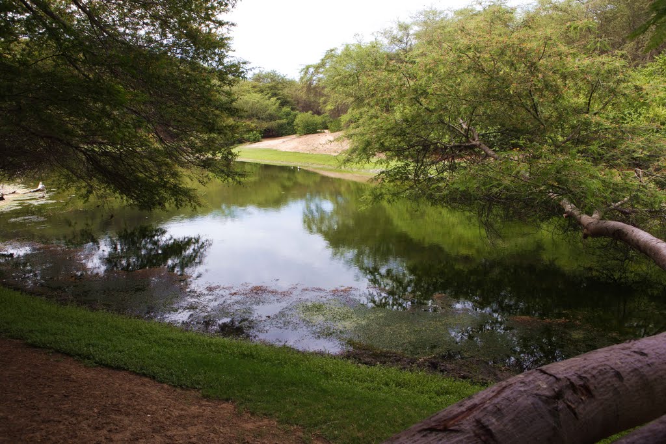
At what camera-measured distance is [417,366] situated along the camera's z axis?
7223mm

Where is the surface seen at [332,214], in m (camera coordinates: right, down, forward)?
(-0.04, -0.30, 20.62)

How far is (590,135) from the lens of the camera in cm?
1000

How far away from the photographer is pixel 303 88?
183ft

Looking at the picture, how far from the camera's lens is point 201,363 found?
246 inches

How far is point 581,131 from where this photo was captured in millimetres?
10211

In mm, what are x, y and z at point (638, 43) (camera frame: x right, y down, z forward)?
(14733, -8630, 23500)

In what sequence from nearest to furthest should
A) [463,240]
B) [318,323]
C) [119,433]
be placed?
1. [119,433]
2. [318,323]
3. [463,240]

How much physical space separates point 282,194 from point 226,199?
305 centimetres

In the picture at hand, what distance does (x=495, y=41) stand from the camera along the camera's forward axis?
393 inches

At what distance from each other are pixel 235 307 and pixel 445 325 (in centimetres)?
420

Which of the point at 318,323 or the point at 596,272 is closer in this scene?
the point at 318,323

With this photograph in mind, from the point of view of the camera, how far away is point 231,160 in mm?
11266

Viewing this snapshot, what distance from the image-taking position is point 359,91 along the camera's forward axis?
17875 millimetres

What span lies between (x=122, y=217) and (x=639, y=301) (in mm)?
17714

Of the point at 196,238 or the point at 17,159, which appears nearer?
the point at 17,159

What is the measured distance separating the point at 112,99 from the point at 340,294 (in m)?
6.20

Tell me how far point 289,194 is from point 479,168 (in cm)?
1816

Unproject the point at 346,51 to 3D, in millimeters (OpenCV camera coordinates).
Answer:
(736, -9408, 26891)

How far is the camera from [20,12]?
20.5 ft

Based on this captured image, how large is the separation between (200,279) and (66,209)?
40.2 feet

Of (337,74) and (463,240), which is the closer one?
(463,240)

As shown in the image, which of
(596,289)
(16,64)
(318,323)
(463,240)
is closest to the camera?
(16,64)
